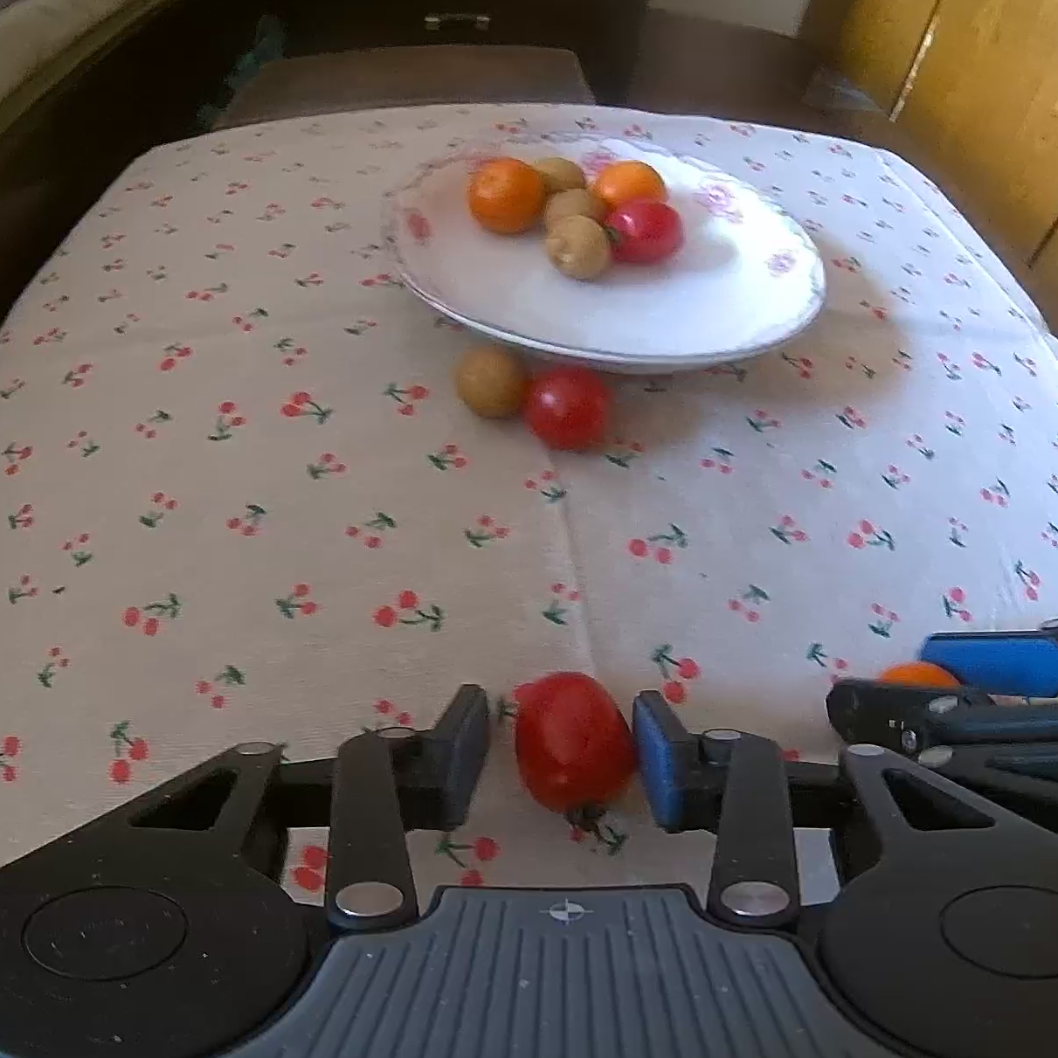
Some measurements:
**Question:** the red tomato seen at (x=575, y=750), width
(Unit: m)
**Answer:** 0.026 meters

**Question:** As seen in the photo, which lies farther from the camera: the red tomato seen at (x=575, y=750) or the orange seen at (x=507, y=190)?
[A] the red tomato [B] the orange
**Answer:** B

